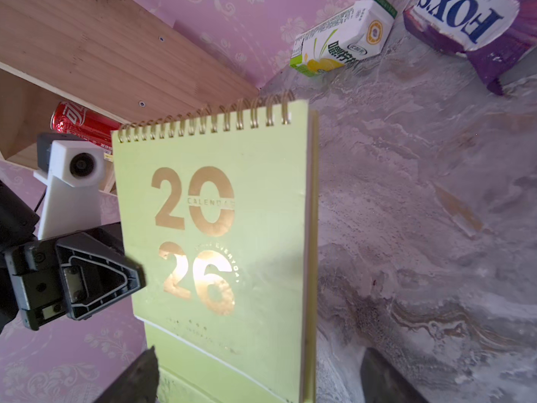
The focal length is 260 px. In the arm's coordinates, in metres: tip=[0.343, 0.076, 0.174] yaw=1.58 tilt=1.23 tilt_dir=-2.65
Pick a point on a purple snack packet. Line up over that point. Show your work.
Purple snack packet: at (489, 28)
Spot straight below the gripper: (441, 373)
Error right in the image ≈ 0.113 m
Error up in the image ≈ 0.209 m
Image right, in the arm's axes = (cos(yaw), sin(yaw)) = (cos(1.58), sin(1.58)) = (-0.009, 1.000)
Image up, in the arm's axes = (-sin(yaw), cos(yaw)) = (-1.000, -0.009)
Move = error right × image right + error up × image up = 0.113 × (-0.009, 1.000) + 0.209 × (-1.000, -0.009) = (-0.210, 0.111) m
Target = tip + move = (0.343, 0.076) + (-0.210, 0.111) = (0.133, 0.187) m
Distance to move = √((-0.210)² + 0.111²) = 0.238 m
Lined up to begin with (within 0.02 m)? 0.238 ≥ 0.02, so no
